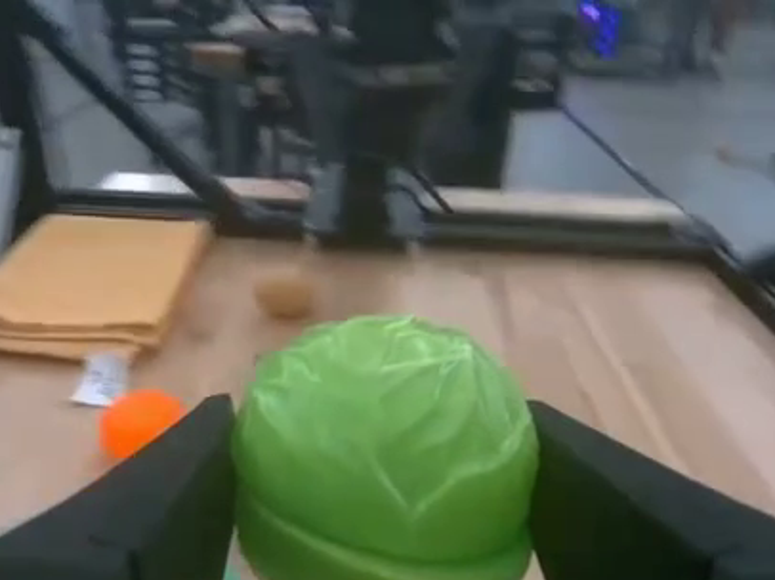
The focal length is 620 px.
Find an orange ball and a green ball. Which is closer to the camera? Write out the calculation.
Orange ball: pixel (140, 416), depth: about 37.2 cm
Green ball: pixel (386, 435), depth: about 8.4 cm
Comparison: 8.4 < 37.2
Answer: green ball
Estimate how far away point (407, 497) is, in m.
0.082
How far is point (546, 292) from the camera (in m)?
0.580
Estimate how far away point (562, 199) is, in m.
0.757
